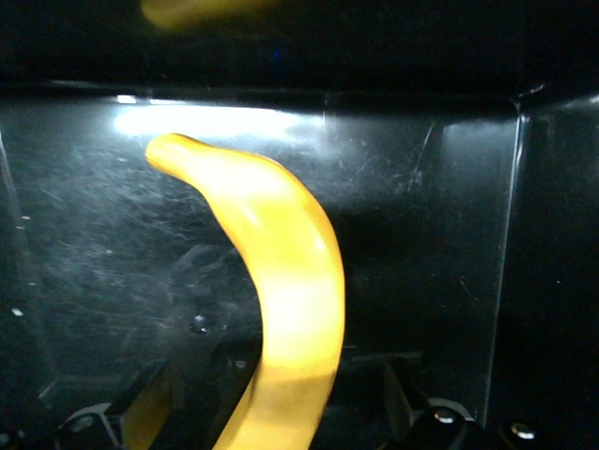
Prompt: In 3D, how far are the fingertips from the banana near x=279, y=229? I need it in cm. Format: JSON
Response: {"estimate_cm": 6.9}

